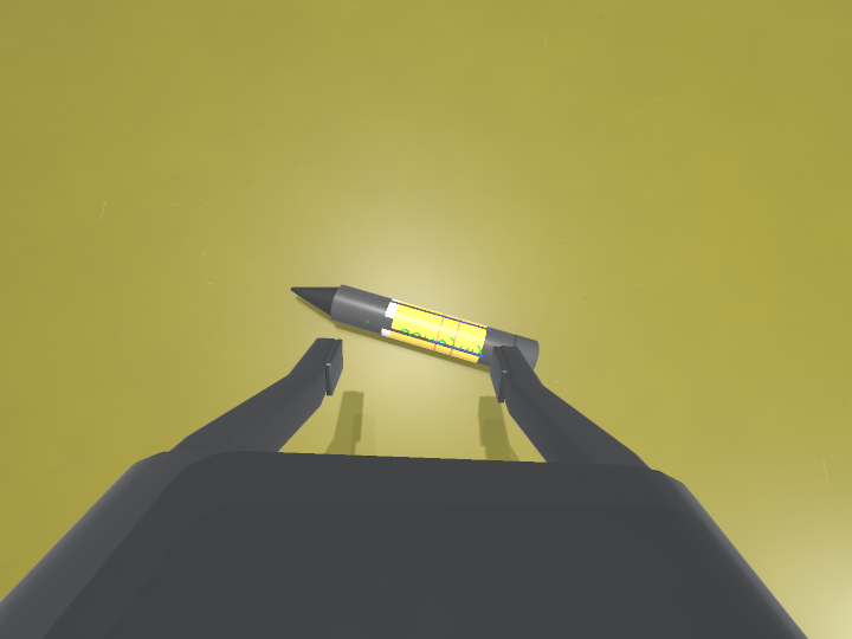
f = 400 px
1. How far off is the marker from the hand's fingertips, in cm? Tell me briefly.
It's 4.7 centimetres.
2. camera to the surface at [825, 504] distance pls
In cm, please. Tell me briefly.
Close to 18.2 centimetres.
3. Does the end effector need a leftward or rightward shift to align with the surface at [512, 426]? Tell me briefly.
Right, no doubt.
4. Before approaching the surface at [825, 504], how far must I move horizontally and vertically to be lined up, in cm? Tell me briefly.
Move 18.4 centimetres to the right and 8.3 centimetres down to align with the surface at [825, 504].
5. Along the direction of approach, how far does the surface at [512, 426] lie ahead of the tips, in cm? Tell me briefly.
3.5 centimetres ahead.
